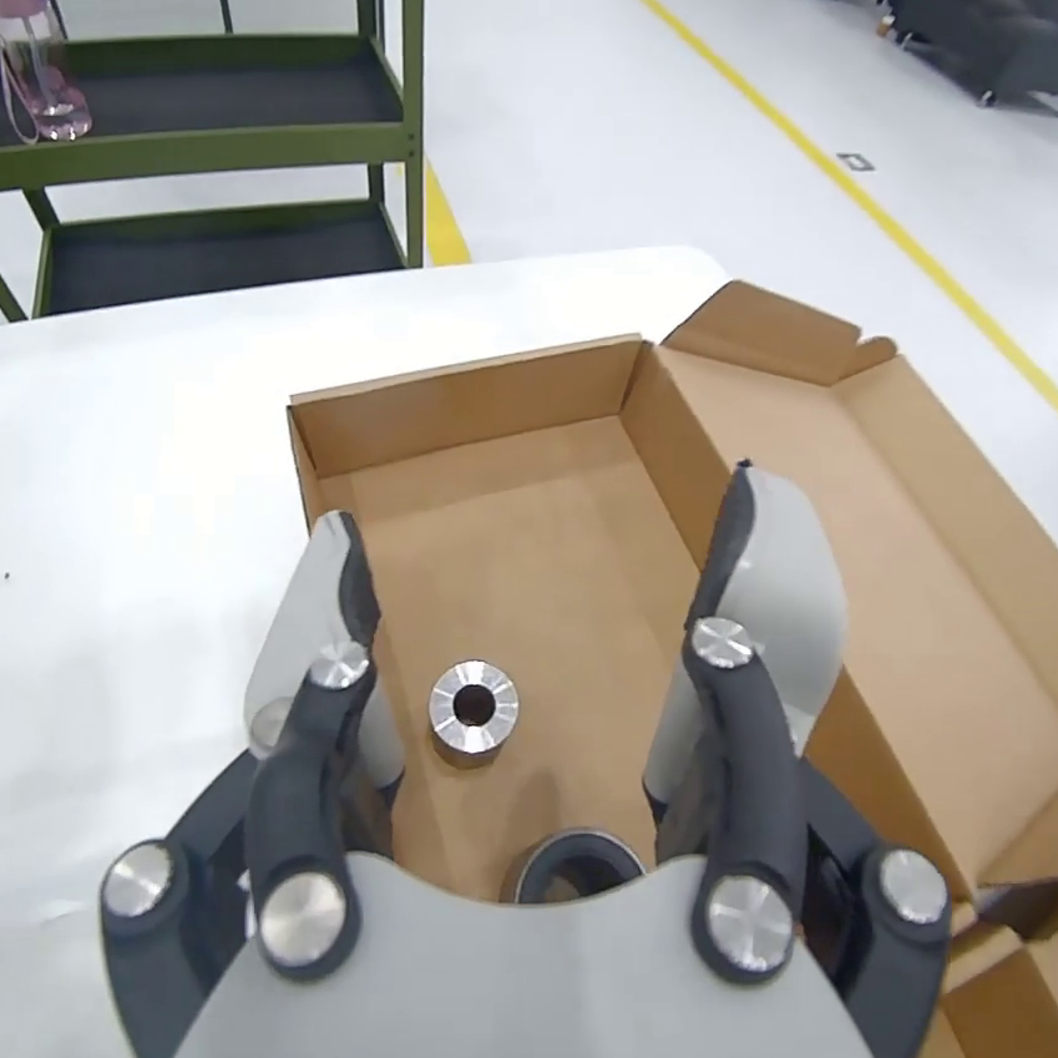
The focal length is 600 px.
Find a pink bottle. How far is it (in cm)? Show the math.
Location: (42, 65)
Edges: (0, 63), (60, 44)
Span in the image = sqrt((60 - 0)**2 + (63 - 44)**2) = 63 px
Actual span ~ 8.2 cm
Depth = focal length * actual span / span in the image = 600 * 8.2 / 63 = 78.1 cm
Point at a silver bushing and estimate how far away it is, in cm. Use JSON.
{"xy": [475, 712], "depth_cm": 27.8}
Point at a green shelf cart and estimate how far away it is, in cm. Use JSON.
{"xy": [160, 87], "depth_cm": 88.9}
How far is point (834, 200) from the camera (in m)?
1.779
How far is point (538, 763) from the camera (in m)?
0.288
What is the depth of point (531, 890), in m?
0.204
